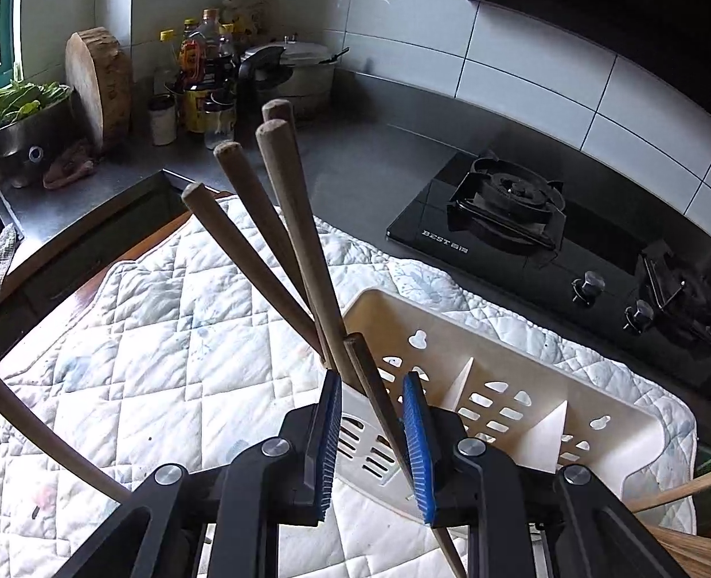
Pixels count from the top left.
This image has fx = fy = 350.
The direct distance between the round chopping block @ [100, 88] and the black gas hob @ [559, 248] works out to 877 mm.
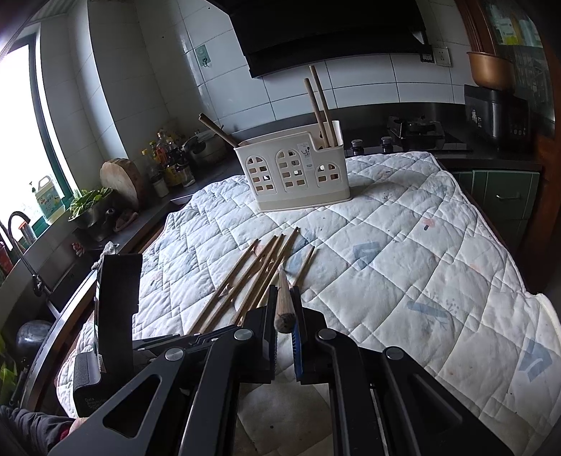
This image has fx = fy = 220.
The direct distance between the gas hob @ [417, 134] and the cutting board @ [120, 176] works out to 1252 mm.
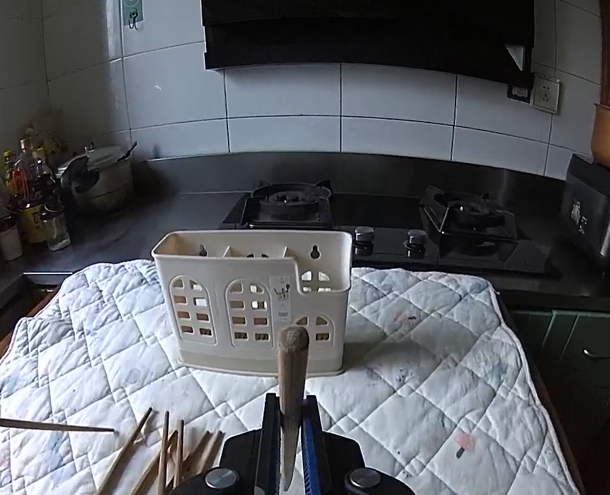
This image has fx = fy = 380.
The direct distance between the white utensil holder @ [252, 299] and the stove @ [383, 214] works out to 655 mm.
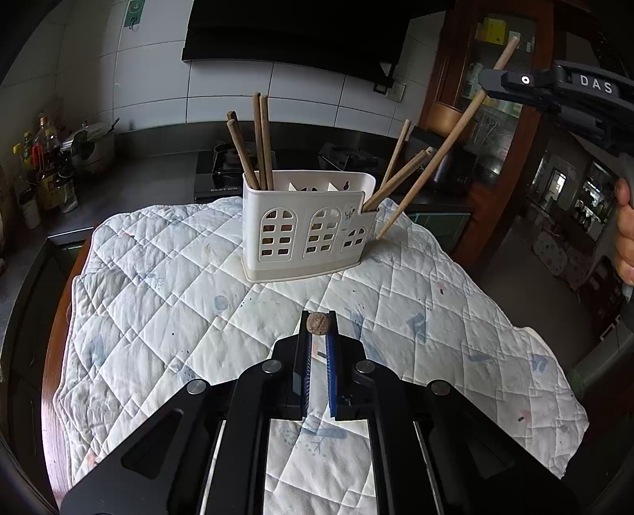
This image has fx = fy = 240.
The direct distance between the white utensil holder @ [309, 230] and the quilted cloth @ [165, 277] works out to 224 mm.
